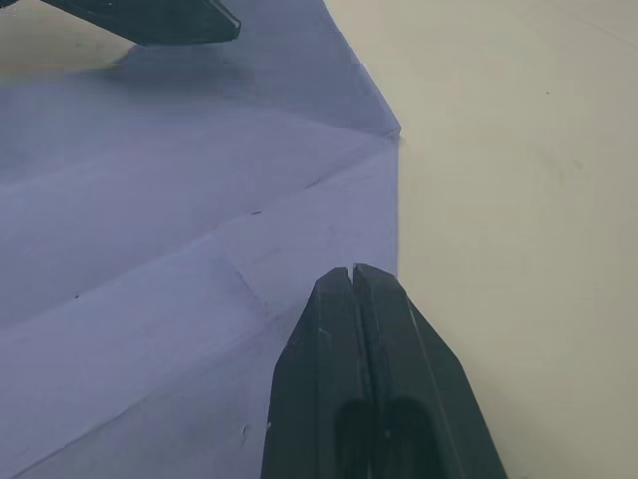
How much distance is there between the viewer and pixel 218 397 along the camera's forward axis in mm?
91

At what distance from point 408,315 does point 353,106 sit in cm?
10.4

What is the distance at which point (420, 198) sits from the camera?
0.438ft

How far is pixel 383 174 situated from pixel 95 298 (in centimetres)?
9.6

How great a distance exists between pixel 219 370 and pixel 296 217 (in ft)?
0.167

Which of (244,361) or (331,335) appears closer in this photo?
(331,335)

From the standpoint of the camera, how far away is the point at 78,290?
10.5 cm

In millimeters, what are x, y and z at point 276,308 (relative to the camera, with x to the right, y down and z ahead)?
(-11, 19, 102)

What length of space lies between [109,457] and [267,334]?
4.3 cm

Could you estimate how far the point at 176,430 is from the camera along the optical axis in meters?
0.087

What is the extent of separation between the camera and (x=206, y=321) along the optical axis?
10.1 centimetres

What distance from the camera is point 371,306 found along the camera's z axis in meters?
0.071

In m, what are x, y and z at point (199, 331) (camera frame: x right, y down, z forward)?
(-0.031, 0.024, 0.100)

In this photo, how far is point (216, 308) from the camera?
0.103 meters

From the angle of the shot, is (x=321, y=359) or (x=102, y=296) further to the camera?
(x=102, y=296)

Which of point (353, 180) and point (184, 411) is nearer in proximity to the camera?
point (184, 411)

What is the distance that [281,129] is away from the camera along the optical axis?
0.468 feet

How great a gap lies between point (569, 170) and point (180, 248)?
143 millimetres

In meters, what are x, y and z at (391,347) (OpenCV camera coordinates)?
(0.012, 0.018, 0.063)

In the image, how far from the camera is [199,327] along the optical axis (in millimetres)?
101

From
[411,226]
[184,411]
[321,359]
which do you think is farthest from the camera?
[411,226]

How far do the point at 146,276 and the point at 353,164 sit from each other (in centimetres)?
7.6

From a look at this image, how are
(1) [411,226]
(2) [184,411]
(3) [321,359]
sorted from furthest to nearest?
(1) [411,226] → (2) [184,411] → (3) [321,359]
